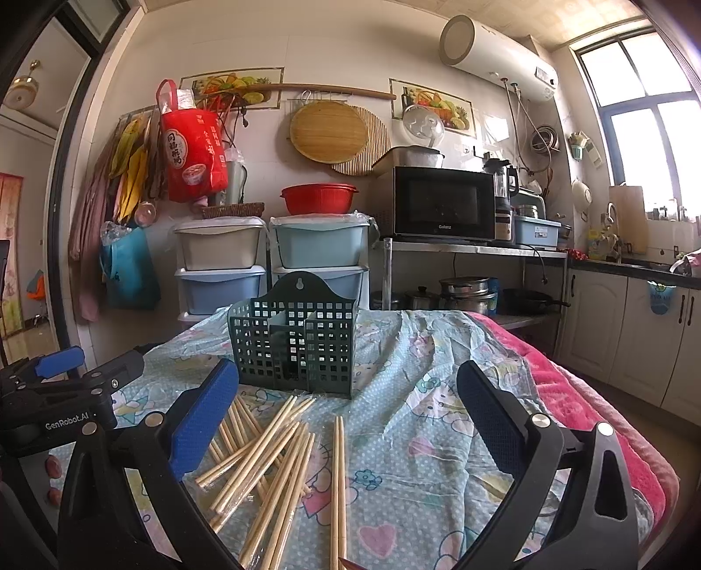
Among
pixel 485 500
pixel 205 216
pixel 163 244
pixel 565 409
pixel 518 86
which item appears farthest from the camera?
pixel 518 86

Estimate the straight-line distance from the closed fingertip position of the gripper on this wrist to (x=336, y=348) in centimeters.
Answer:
21.3

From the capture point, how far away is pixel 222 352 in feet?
1.559

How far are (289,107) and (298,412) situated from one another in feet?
4.415

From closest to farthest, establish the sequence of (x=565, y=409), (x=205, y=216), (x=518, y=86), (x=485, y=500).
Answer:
(x=485, y=500)
(x=565, y=409)
(x=205, y=216)
(x=518, y=86)

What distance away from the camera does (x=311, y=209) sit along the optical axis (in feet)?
3.016

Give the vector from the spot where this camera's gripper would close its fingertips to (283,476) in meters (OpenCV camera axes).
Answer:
(-0.057, 0.126, 0.058)

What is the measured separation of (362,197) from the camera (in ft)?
4.090

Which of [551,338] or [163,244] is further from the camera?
[551,338]

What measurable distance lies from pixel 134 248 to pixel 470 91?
2.119 m

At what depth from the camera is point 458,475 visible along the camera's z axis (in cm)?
18.5

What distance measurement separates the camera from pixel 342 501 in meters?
0.166

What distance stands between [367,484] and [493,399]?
175mm

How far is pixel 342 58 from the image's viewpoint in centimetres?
111.0

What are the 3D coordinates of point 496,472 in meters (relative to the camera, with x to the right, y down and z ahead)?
(0.138, 0.172, 0.178)

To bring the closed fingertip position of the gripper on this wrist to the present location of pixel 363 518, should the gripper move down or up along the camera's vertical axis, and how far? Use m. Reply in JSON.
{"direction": "down", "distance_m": 0.140}

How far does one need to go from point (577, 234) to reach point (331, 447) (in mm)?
1967

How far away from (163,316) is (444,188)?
137.1 cm

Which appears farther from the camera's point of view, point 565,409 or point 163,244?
point 163,244

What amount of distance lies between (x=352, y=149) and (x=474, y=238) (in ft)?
2.293

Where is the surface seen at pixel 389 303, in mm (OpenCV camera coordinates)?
(145, 52, 938)

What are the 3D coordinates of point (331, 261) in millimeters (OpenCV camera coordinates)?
(-58, -90, 919)

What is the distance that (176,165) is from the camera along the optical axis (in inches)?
32.94

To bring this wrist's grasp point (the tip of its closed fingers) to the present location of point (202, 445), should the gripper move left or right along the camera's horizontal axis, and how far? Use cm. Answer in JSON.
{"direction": "left", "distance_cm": 5.2}

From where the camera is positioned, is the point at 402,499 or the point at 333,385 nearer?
the point at 402,499

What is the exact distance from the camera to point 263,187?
1.143 meters

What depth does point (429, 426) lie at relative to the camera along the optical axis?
0.873ft
